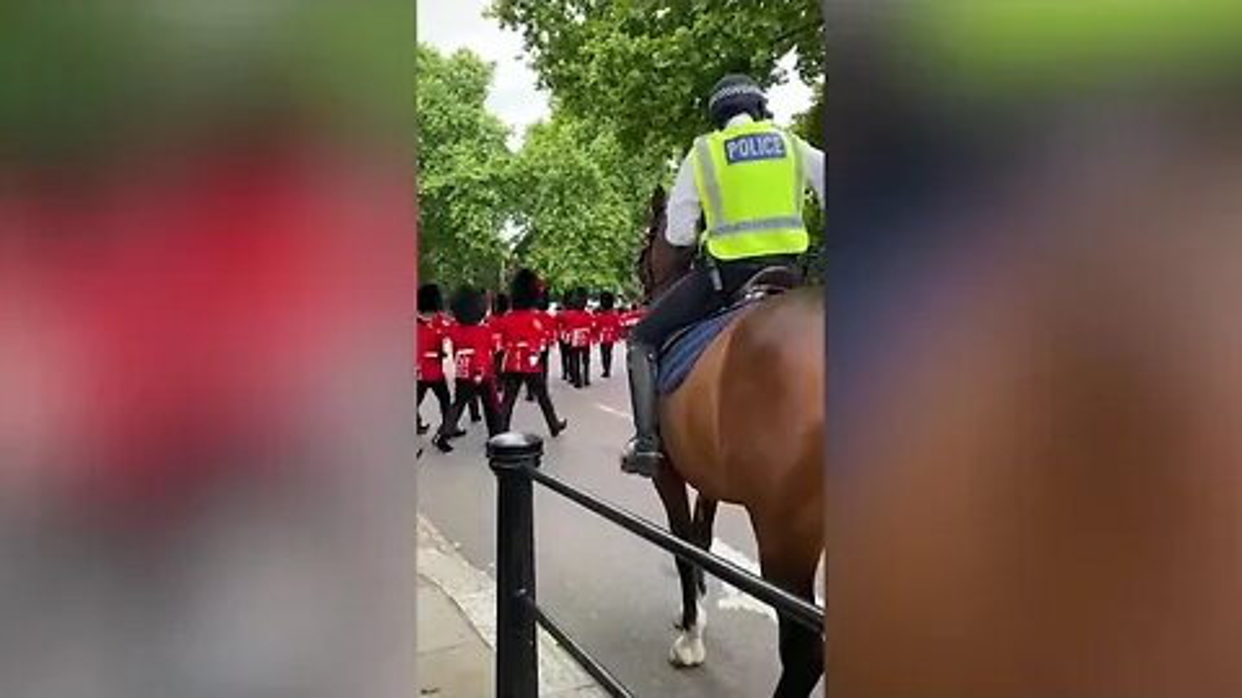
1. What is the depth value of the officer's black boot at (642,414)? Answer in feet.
14.8 feet.
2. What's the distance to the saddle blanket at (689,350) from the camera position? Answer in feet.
13.8 feet.
